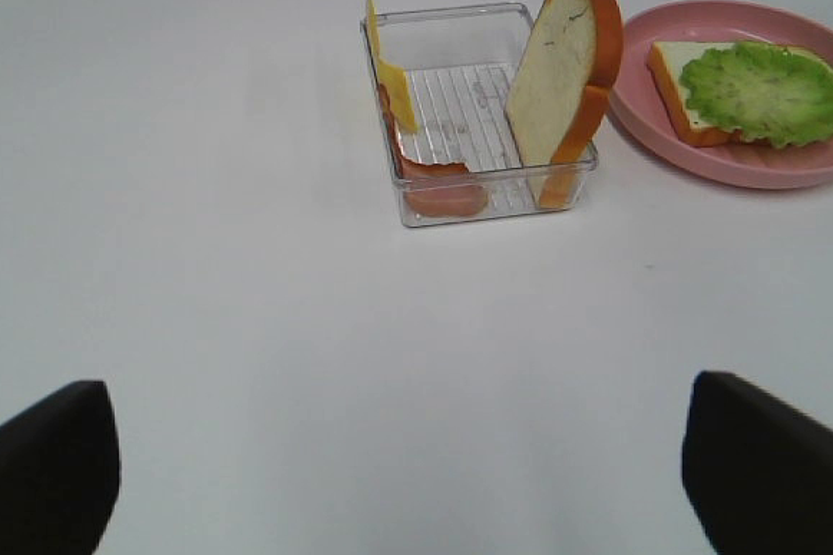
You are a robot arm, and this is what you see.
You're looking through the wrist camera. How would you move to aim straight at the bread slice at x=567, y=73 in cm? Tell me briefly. Shift 10.9 centimetres to the right and 1.2 centimetres up.
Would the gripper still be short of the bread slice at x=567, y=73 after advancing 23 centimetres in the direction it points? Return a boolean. true
